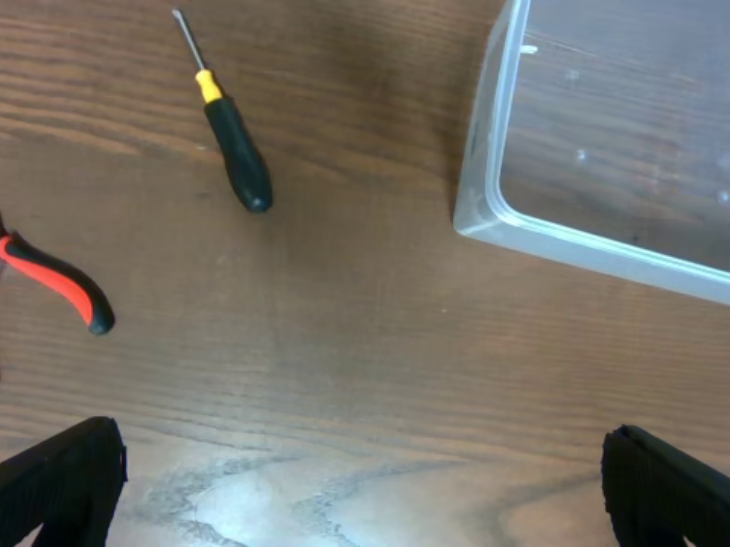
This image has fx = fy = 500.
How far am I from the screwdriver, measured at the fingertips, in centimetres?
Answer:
25.3
